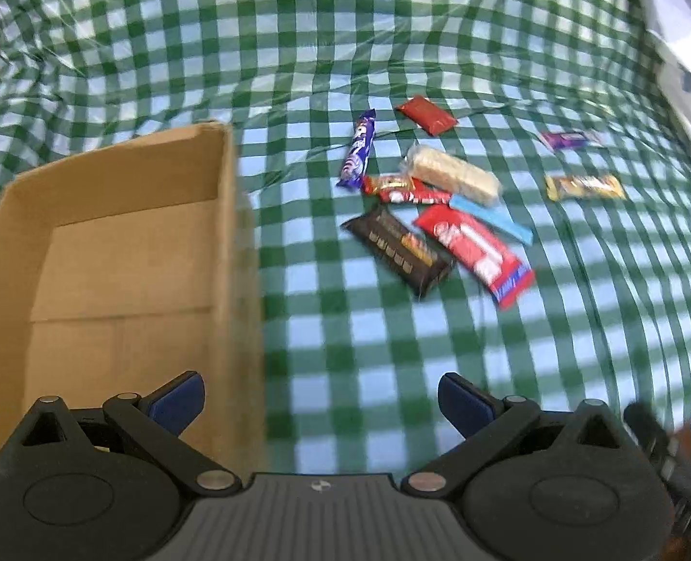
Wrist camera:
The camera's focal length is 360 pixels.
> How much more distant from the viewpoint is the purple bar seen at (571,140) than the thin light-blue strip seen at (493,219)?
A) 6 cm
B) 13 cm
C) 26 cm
A
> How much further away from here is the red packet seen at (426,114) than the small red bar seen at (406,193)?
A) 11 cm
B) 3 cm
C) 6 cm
C
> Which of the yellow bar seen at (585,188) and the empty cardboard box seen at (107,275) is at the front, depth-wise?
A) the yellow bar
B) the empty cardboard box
B
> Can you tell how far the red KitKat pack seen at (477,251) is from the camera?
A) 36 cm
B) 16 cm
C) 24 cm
A
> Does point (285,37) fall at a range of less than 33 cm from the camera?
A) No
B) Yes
A
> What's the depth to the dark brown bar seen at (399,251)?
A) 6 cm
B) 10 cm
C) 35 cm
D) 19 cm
C
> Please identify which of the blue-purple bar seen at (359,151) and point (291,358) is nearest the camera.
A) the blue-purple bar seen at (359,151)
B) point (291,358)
B
